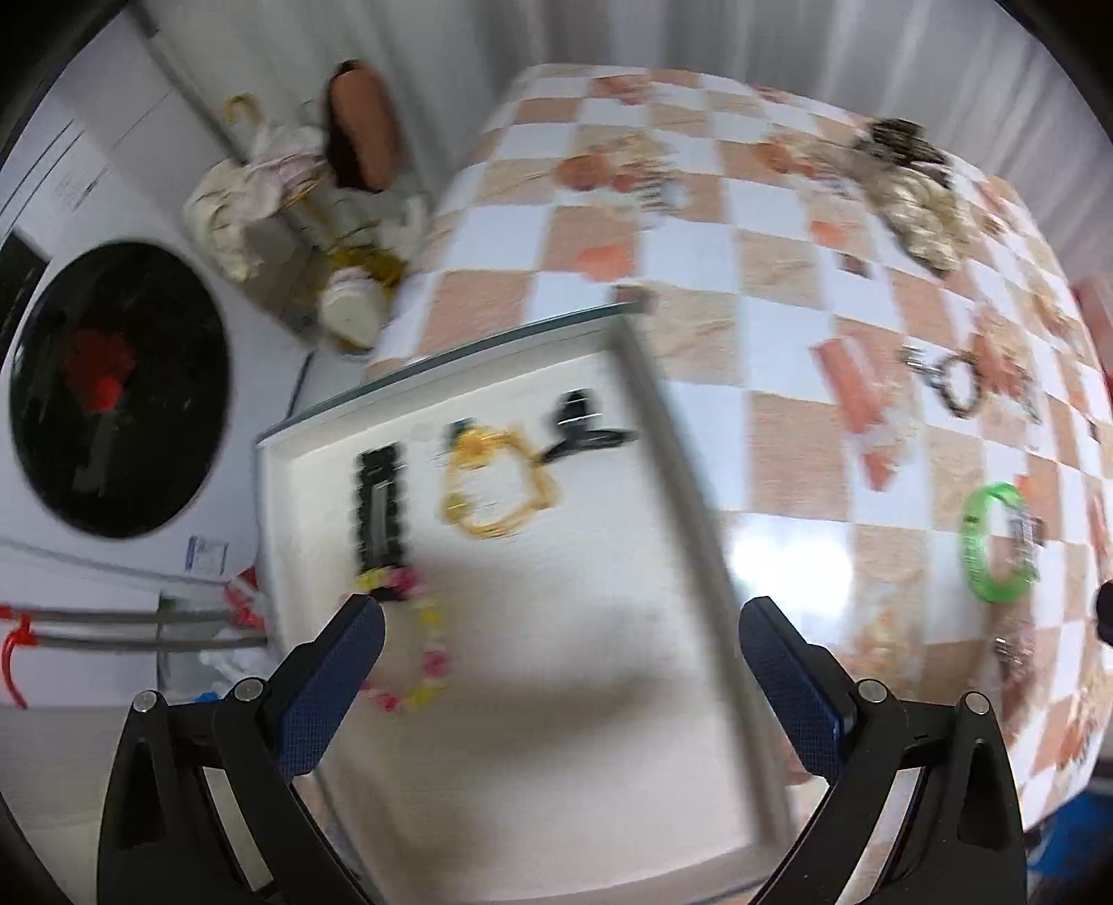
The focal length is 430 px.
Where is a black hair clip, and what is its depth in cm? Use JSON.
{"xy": [574, 419], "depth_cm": 19.6}
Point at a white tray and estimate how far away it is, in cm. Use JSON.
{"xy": [593, 755], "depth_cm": 17.0}
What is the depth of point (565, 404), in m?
0.196
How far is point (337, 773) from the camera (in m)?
0.158
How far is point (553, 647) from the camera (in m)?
0.184
